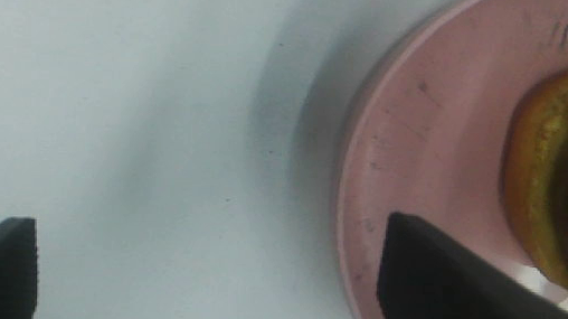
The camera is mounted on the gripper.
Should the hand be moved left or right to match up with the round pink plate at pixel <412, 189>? Right
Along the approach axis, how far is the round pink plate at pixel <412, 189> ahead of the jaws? 12.7 centimetres
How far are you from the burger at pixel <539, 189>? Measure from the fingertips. 18.5 centimetres
